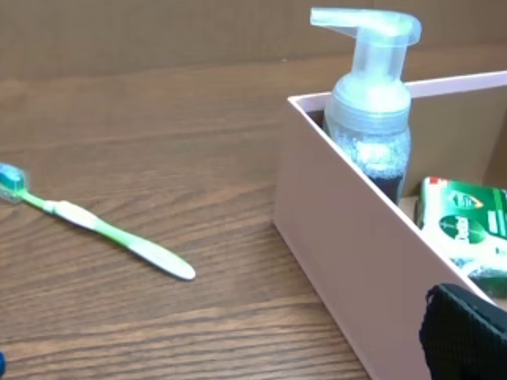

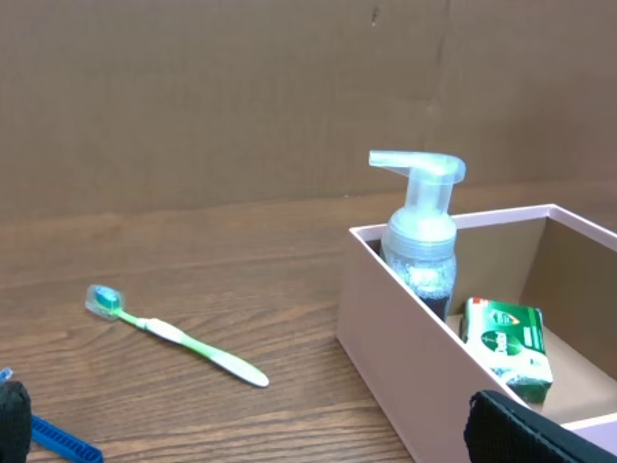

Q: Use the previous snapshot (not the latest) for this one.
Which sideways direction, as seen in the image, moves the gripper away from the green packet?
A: Left
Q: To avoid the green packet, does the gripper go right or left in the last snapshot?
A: Left
